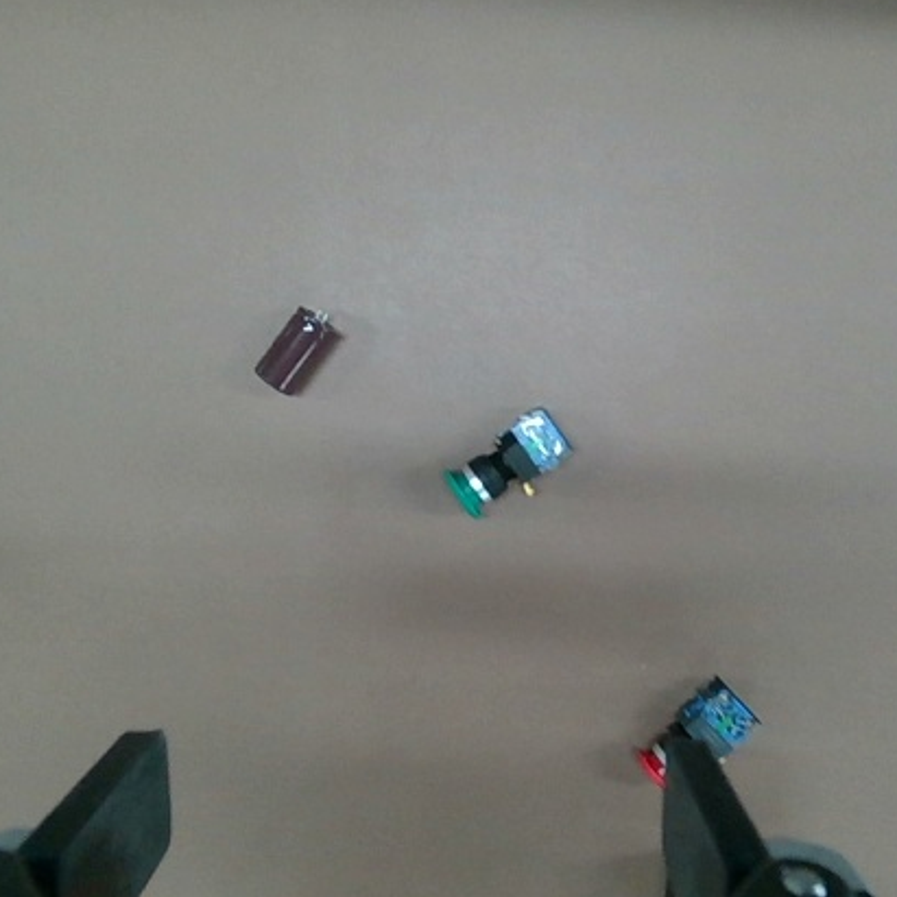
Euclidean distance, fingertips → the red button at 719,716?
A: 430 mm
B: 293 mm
A

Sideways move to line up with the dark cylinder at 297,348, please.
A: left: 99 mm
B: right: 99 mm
A

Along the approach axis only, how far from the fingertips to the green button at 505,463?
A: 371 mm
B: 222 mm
A

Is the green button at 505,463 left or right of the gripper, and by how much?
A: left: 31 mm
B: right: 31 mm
B

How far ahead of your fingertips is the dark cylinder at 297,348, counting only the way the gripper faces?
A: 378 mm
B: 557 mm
A

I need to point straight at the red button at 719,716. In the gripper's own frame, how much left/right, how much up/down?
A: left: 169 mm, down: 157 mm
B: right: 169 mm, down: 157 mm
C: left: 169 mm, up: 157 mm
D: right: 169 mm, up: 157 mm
B

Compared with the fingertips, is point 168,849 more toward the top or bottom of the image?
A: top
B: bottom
B

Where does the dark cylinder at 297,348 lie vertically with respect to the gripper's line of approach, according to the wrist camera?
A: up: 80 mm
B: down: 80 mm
A

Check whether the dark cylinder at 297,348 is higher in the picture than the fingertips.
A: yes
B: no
A

